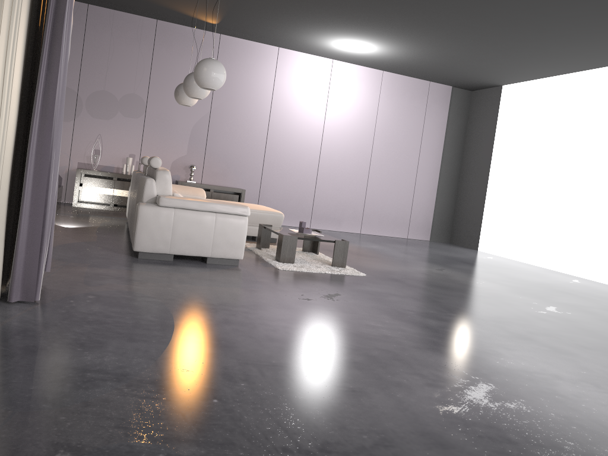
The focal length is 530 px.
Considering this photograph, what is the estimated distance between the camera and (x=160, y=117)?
8326mm

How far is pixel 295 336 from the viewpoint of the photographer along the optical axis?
2.77 meters

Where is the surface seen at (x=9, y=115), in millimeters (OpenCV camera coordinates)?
(-1426, -419, 2549)

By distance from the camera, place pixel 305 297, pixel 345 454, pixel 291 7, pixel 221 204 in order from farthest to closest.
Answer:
1. pixel 291 7
2. pixel 221 204
3. pixel 305 297
4. pixel 345 454

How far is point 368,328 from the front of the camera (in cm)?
314

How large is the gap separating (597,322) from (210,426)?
3.75 meters

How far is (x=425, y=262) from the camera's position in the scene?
6695mm

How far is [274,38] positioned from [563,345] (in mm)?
6484

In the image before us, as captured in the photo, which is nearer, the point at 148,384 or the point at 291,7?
the point at 148,384

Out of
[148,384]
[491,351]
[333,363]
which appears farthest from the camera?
[491,351]

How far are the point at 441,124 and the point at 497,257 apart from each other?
2842 mm

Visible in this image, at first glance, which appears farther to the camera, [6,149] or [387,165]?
[387,165]

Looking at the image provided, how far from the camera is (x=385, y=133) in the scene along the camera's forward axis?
968 centimetres

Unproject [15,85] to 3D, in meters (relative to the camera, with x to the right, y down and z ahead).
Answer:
(-1.40, -0.56, 2.55)

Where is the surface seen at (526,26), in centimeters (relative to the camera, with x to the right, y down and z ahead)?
(265, -209, 626)

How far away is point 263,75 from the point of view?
8.83 meters

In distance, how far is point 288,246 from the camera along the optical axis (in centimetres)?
505

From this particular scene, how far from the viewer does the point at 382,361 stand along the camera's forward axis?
2.55 m

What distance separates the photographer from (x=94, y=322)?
8.37 feet

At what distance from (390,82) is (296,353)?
7.87 meters

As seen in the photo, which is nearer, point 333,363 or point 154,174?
point 333,363

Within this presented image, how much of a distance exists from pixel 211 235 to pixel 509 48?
5.11 meters

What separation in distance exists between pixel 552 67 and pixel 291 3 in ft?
13.4
